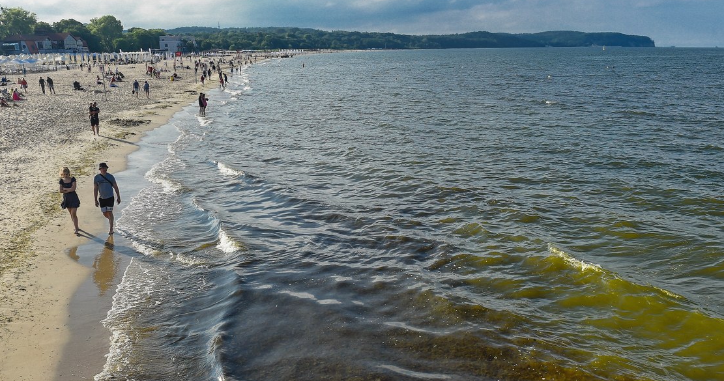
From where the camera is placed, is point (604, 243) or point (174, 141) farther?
point (174, 141)

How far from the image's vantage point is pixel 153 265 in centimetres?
1178

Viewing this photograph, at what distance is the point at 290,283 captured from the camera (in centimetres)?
1101

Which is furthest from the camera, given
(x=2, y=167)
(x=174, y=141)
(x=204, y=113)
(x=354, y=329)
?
(x=204, y=113)

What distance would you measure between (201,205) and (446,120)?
68.5 ft

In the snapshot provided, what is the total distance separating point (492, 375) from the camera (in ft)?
25.5

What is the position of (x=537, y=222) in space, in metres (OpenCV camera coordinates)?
(4.93, 0.89, 14.30)

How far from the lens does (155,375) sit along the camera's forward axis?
7754mm

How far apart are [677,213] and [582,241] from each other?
3.96 metres

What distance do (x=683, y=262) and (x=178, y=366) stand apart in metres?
11.0

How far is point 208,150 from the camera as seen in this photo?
25374mm

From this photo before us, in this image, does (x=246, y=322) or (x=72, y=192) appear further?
(x=72, y=192)

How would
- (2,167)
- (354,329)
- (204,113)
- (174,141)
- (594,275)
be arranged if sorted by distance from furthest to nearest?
(204,113), (174,141), (2,167), (594,275), (354,329)

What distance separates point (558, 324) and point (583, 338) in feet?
1.85

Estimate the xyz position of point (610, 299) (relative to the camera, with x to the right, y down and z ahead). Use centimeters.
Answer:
(493, 217, 1016)

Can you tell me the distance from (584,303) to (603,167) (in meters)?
11.6

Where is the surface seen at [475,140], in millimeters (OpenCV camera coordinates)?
(5849, -2600, 26159)

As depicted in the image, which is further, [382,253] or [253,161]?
[253,161]

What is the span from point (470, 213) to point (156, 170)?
1300 cm

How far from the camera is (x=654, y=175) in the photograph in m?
18.7

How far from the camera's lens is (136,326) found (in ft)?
30.0

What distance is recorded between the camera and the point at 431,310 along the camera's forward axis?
9.79m

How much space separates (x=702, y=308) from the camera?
386 inches
